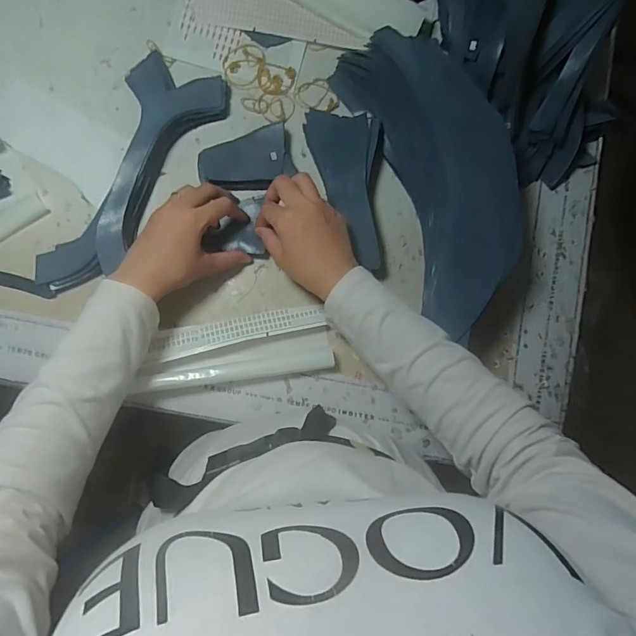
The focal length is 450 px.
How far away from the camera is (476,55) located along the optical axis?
0.437 metres

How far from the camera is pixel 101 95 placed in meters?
0.477

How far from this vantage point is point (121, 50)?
19.09 inches

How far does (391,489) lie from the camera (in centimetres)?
31.0

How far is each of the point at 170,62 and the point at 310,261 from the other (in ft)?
0.960

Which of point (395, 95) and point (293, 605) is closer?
point (293, 605)

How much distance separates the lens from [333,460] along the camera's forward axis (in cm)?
30.3

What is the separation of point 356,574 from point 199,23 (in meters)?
0.550

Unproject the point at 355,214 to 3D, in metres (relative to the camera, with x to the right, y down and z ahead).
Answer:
(0.039, -0.108, 0.465)

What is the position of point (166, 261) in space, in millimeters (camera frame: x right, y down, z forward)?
(-134, -50, 396)

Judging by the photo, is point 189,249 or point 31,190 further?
point 31,190

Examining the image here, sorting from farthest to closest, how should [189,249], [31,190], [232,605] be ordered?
1. [31,190]
2. [189,249]
3. [232,605]

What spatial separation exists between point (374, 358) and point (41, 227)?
358 mm

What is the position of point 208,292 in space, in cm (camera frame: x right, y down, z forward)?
(-11.5, -2.6, 47.0)

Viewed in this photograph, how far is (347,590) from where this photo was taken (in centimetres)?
16.8

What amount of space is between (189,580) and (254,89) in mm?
480

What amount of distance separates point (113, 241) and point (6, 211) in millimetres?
118

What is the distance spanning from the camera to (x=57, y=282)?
440 millimetres

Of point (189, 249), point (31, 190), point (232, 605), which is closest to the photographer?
point (232, 605)

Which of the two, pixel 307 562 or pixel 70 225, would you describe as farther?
pixel 70 225

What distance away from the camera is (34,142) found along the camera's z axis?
46.1cm

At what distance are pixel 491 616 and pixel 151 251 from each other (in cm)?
35.5

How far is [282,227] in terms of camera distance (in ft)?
1.303
